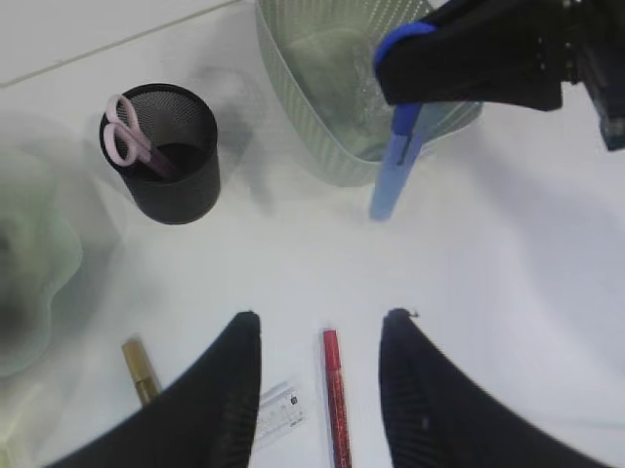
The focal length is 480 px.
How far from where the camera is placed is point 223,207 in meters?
0.463

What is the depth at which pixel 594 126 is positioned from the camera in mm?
554

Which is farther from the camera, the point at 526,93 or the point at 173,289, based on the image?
the point at 173,289

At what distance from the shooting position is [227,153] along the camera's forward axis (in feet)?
1.583

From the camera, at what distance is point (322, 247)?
46.2 cm

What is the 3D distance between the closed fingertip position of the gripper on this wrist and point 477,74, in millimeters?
156

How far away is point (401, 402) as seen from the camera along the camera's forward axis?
0.097 meters

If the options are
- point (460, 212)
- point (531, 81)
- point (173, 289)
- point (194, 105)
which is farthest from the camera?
point (460, 212)

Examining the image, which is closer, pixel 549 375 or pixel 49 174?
pixel 49 174

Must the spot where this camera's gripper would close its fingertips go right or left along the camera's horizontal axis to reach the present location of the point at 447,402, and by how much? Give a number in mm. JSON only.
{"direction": "right", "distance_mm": 19}

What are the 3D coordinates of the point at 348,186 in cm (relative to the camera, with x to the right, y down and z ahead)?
(3.5, -3.3, 48.7)

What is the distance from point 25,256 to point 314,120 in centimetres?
27.6

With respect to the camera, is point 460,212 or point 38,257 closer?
point 38,257

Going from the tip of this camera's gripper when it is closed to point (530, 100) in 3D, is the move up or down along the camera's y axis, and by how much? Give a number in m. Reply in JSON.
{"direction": "up", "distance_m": 0.086}

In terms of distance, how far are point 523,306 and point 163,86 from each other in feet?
1.260

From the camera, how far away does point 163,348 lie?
0.412 metres

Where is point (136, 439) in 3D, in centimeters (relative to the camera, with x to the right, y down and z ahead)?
(-2.5, 3.1, 6.8)

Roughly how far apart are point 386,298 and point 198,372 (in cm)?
37.8

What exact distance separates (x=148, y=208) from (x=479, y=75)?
30.0 centimetres

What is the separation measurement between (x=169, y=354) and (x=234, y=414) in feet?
1.143

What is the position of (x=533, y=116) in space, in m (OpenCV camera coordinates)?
(0.248, -0.116, 0.547)

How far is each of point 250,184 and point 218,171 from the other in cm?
5.3

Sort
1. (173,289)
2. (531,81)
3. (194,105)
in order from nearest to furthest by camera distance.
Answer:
(531,81)
(194,105)
(173,289)

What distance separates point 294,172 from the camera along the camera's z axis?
0.485 meters

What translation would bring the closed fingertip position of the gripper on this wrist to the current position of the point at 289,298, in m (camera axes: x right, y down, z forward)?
(-0.024, 0.042, 0.320)

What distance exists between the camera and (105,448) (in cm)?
6.5

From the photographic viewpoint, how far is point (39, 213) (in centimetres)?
40.6
